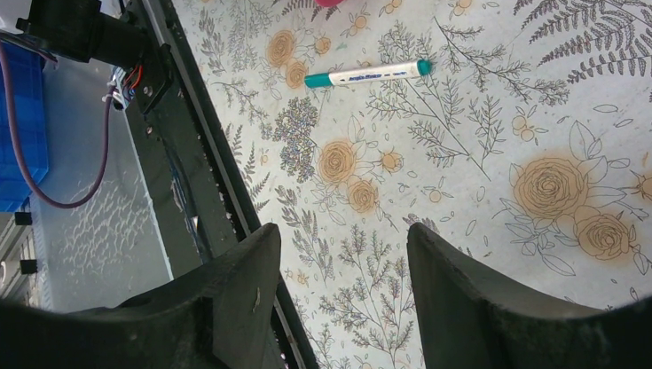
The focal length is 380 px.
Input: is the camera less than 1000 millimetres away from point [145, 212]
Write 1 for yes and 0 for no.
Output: 1
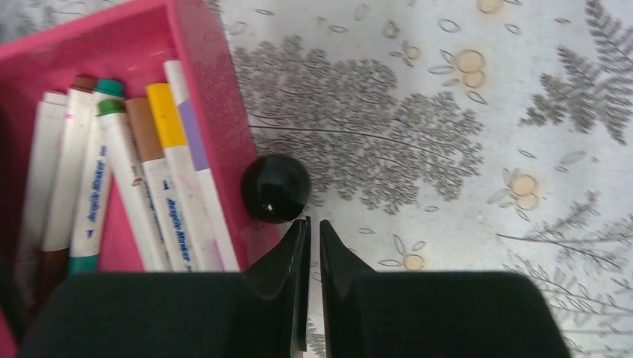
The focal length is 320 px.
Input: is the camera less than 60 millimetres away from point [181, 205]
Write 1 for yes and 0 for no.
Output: 0
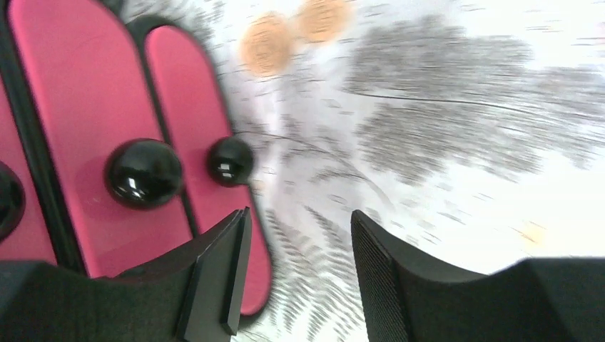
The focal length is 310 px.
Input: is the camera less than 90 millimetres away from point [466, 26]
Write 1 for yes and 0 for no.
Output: 0
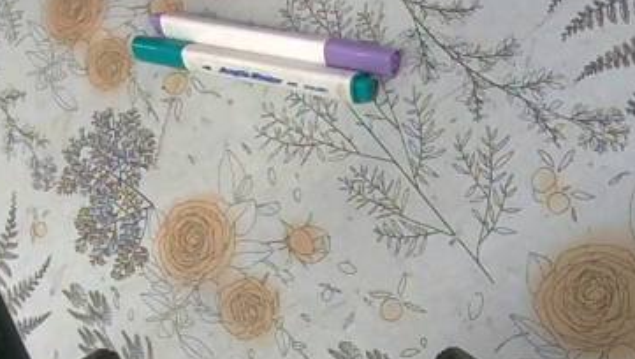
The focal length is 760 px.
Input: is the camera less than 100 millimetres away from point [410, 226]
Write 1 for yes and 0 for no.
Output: 0
